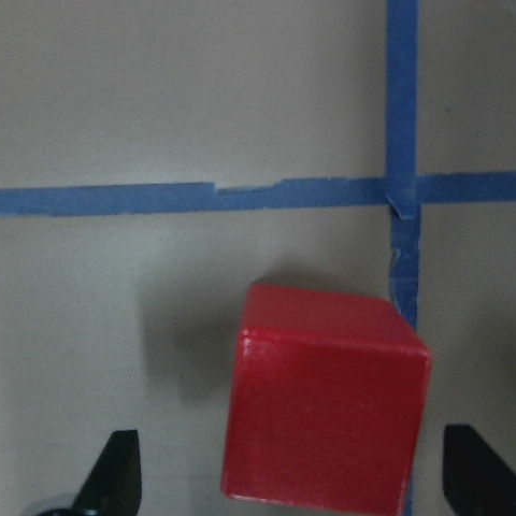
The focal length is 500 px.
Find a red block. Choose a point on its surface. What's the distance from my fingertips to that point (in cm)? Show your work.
Where the fingertips would meet: at (287, 438), depth ≈ 16.0 cm
Red block: at (327, 399), depth ≈ 12.3 cm
Forward = object depth − fingertip depth = 12.3 − 16.0 = -3.7 cm
Right of the fingertips ≈ 0.7 cm
Down from the fingertips ≈ -2.3 cm
Total distance = √(forward² + right² + down²) = √((-3.7)² + 0.7² + (-2.3)²) = 4.4 cm
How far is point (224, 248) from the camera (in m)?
0.165
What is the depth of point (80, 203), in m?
0.164
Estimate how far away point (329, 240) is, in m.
0.163
